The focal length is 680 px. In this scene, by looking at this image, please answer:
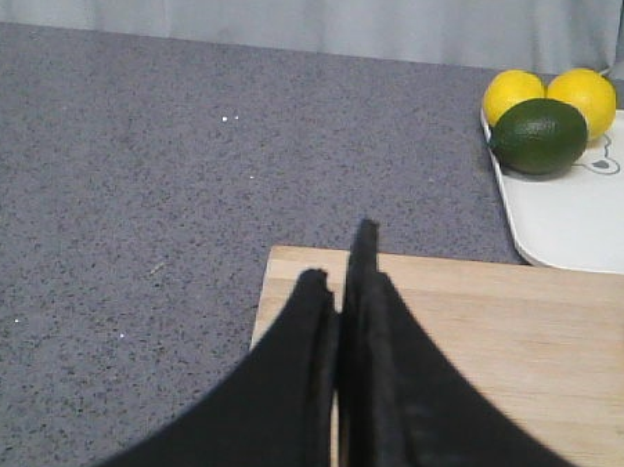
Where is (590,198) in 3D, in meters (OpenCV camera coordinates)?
(0.236, -0.030, 0.566)

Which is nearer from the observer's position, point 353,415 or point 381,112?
point 353,415

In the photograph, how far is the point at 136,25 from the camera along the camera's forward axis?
775 millimetres

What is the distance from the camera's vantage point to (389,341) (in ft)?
0.294

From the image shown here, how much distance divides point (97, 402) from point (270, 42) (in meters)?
0.504

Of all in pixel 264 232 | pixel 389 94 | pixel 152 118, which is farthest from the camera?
pixel 389 94

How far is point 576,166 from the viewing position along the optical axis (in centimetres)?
60.5

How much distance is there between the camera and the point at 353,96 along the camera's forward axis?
69.8 cm

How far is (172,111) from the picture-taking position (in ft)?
2.129

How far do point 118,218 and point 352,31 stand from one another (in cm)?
38.3

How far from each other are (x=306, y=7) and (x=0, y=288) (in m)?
0.454

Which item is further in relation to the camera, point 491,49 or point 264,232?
point 491,49

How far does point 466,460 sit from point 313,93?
65.6cm

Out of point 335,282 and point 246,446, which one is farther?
point 335,282

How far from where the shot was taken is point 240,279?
46.9 centimetres

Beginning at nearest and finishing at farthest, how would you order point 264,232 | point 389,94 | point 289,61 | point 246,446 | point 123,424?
point 246,446 < point 123,424 < point 264,232 < point 389,94 < point 289,61

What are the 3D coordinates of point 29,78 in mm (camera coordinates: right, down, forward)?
(-280, -156, 685)

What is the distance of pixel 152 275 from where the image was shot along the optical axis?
468 millimetres

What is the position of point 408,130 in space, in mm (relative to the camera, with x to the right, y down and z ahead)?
(94, -99, 646)

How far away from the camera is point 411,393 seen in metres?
0.077

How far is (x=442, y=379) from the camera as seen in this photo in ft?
0.268

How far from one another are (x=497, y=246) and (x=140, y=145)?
12.38 inches

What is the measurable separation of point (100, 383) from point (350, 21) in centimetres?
51.0
